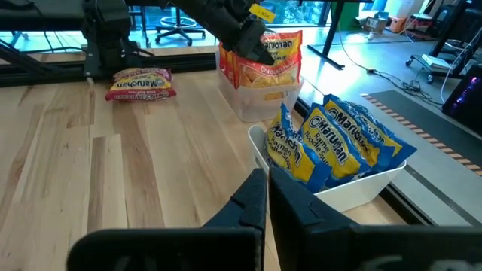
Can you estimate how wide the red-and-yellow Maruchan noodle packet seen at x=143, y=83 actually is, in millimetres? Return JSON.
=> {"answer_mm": 113}
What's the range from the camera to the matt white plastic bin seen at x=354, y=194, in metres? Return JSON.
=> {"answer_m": 0.320}
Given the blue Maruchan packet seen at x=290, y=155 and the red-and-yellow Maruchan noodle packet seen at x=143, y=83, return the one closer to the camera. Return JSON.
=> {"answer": "blue Maruchan packet"}
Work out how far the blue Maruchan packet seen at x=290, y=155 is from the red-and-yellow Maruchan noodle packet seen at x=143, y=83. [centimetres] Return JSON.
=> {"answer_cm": 36.2}
